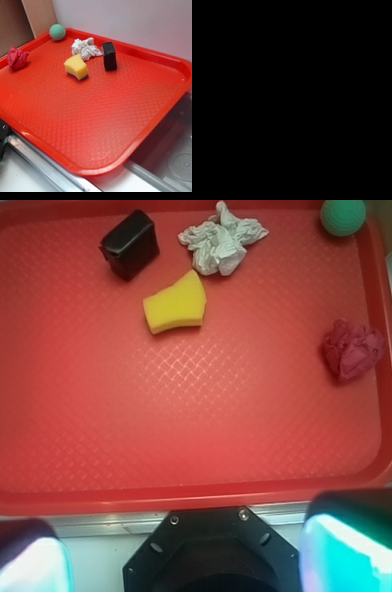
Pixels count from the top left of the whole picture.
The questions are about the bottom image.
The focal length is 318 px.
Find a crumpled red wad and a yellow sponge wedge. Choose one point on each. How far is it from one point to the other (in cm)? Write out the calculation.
Crumpled red wad: pixel (352, 350), depth ≈ 25.6 cm
Yellow sponge wedge: pixel (176, 304), depth ≈ 26.4 cm
Gap across the image ≈ 15.1 cm
Depth gap = 26.4 - 25.6 = 0.8 cm
Total distance = sqrt(gap across the image^2 + depth gap^2) = sqrt(15.1^2 + 0.8^2) = 15.1 cm
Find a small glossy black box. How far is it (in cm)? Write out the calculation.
Position in the image: (130, 242)
Edges: (111, 265), (152, 223)
Apparent size = sqrt((152 - 111)^2 + (265 - 223)^2) = 59 px
Actual size ≈ 5.0 cm
Depth = focal length * actual size / apparent size = 318 * 5.0 / 59 = 26.9 cm
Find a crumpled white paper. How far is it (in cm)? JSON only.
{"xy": [219, 239], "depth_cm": 26.2}
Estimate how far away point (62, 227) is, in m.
0.300
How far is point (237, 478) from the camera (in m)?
0.284
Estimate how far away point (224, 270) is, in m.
0.278
